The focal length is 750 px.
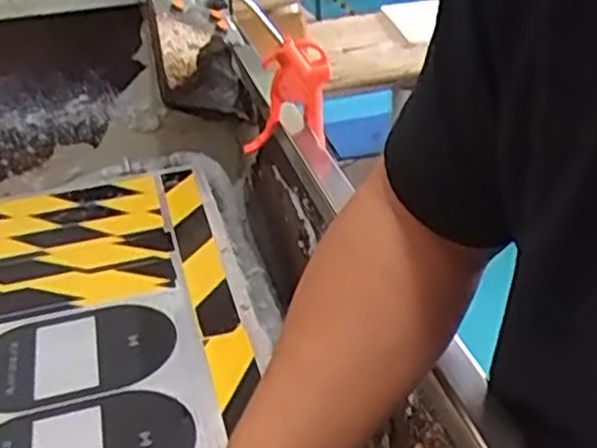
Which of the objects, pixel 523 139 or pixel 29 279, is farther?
pixel 29 279

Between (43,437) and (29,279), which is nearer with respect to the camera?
(43,437)

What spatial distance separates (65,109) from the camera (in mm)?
1080

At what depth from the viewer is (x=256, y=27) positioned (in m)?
1.465

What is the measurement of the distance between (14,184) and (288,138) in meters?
0.524

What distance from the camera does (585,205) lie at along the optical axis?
264 mm

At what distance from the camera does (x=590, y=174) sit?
0.260 meters

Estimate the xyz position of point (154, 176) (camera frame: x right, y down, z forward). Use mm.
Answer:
(-178, -59, 927)

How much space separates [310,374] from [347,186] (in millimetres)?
423

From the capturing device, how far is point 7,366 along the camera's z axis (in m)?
0.647

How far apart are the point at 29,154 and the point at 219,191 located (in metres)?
0.364

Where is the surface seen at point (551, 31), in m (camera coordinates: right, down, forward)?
(0.090, -0.068, 0.261)

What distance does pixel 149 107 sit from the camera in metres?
1.087

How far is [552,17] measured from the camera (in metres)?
0.260

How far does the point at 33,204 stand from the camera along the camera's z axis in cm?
85.8

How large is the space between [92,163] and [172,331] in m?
0.478

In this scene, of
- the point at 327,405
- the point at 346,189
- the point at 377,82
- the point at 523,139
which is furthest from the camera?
the point at 377,82

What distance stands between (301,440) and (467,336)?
0.404ft

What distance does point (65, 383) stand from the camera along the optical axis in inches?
24.56

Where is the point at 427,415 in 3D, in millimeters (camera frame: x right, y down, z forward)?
(96, 142, 555)

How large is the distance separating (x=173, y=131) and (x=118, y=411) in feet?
1.937

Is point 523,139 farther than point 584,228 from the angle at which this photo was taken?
Yes

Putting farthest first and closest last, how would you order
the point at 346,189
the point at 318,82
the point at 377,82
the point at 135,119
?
the point at 377,82 → the point at 135,119 → the point at 346,189 → the point at 318,82
